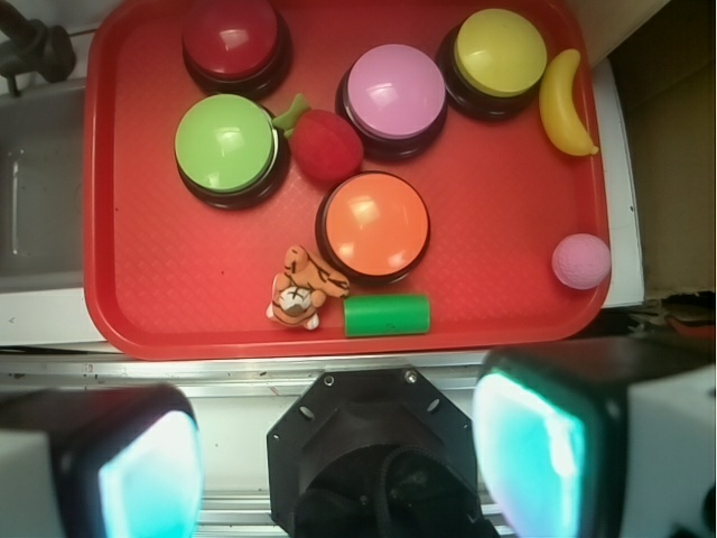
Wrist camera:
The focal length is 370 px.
Now find how far the point at x=548, y=170 is from the small ball at x=582, y=260. (in cm) A rough figure will do. 8 cm
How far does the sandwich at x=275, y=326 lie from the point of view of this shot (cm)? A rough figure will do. no sandwich in view
the depth at the domed button at x=392, y=92 (cm)? A rough figure will do. 27 cm
